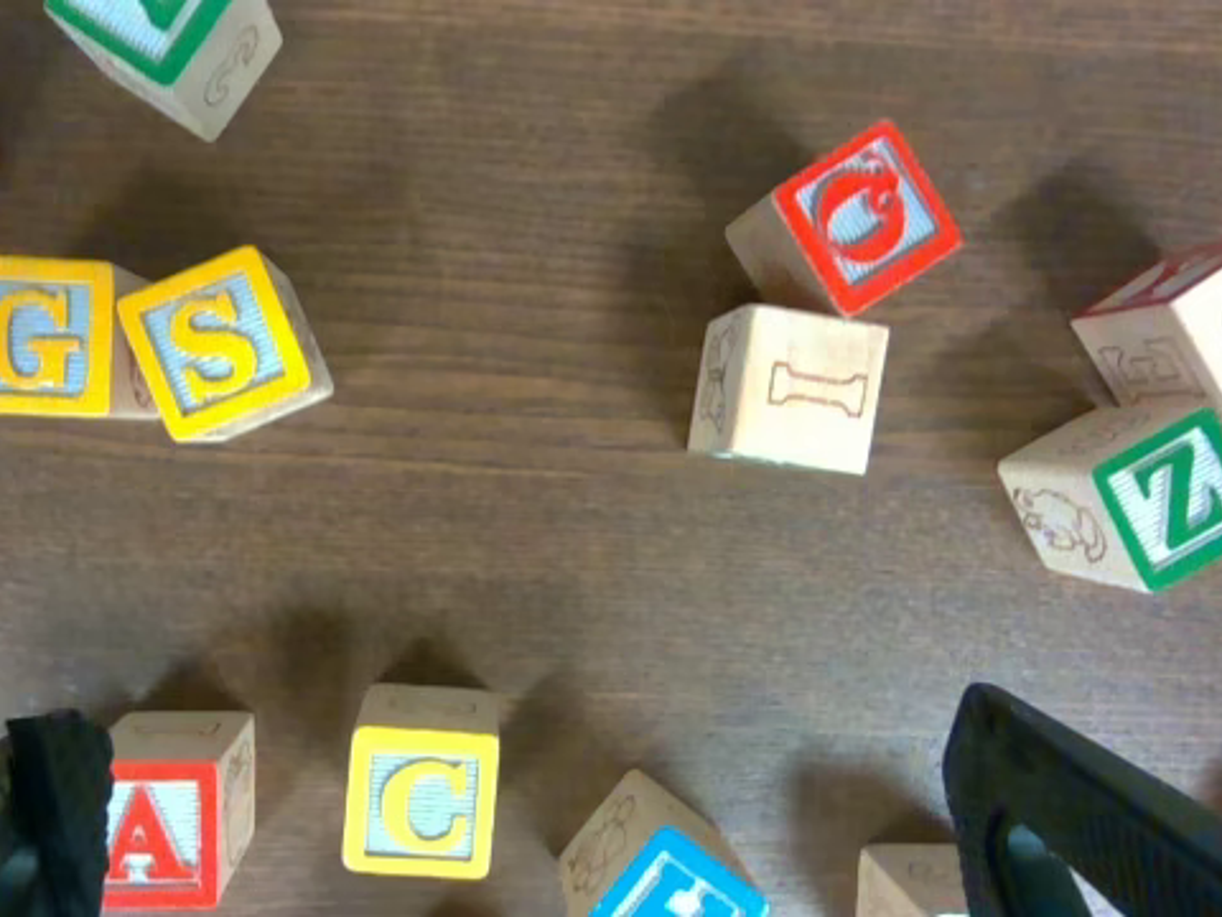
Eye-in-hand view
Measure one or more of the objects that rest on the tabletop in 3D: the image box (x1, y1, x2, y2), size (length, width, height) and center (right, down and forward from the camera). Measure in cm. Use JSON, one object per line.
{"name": "wooden alphabet block", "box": [341, 685, 499, 879], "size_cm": [3.3, 3.0, 3.0], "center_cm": [-4.0, 6.8, 17.8]}
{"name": "wooden alphabet block", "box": [690, 306, 888, 474], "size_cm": [3.3, 3.1, 3.1], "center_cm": [3.5, -1.4, 18.8]}
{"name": "wooden alphabet block", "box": [726, 122, 962, 316], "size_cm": [3.4, 3.0, 3.1], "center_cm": [4.7, -4.8, 19.0]}

